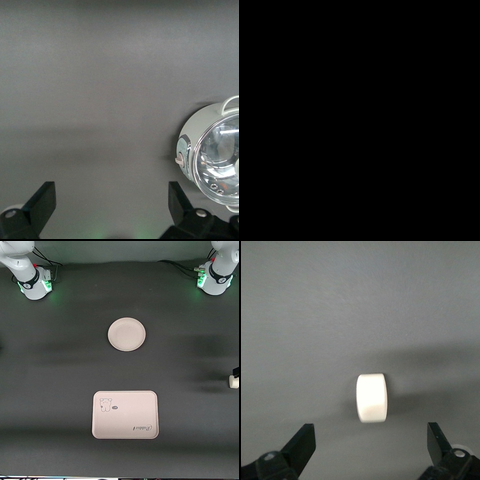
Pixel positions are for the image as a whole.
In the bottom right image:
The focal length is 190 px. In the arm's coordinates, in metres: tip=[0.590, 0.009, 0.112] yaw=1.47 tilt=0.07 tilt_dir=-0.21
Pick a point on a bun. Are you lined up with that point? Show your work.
Bun: at (372, 397)
Going straight down, the gripper lands at: (375, 406)
Gap right in the picture ~ -0.004 m
Gap up in the picture ~ 0.011 m
Picture right, in the arm's axes = (cos(yaw), sin(yaw)) = (cos(1.47), sin(1.47)) = (0.101, 0.995)
Picture up, in the arm's axes = (-sin(yaw), cos(yaw)) = (-0.995, 0.101)
Move = gap right * picture right + gap up * picture up = -0.004 * (0.101, 0.995) + 0.011 * (-0.995, 0.101) = (-0.011, -0.003) m
Target = tip + move = (0.590, 0.009) + (-0.011, -0.003) = (0.579, 0.006) m
Distance to move = sqrt((-0.011)**2 + (-0.003)**2) = 0.011 m
Lined up (within 0.02 m)? 0.011 < 0.02, so yes
